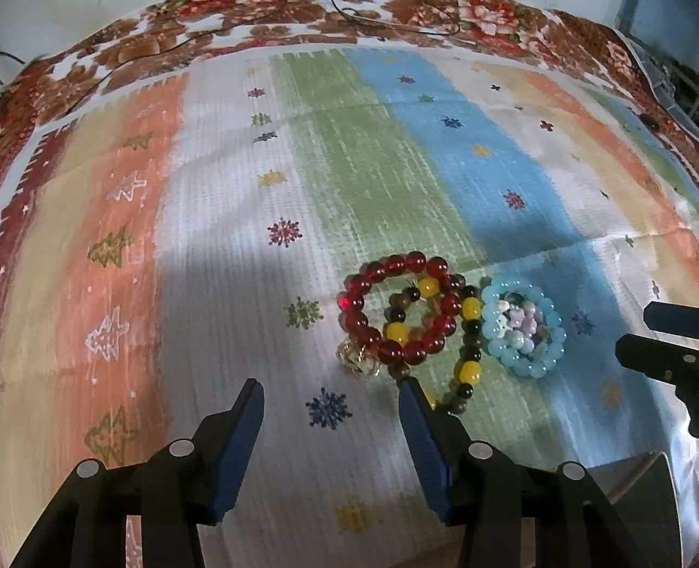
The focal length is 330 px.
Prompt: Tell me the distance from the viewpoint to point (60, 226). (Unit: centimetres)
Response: 21.7 cm

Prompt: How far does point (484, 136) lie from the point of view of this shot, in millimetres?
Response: 303 mm

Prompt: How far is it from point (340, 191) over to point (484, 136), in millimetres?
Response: 181 mm

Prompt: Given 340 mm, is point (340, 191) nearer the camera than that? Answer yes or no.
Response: yes

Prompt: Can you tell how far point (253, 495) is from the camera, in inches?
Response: 5.3 in

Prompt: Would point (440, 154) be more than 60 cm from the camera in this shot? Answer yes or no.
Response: no

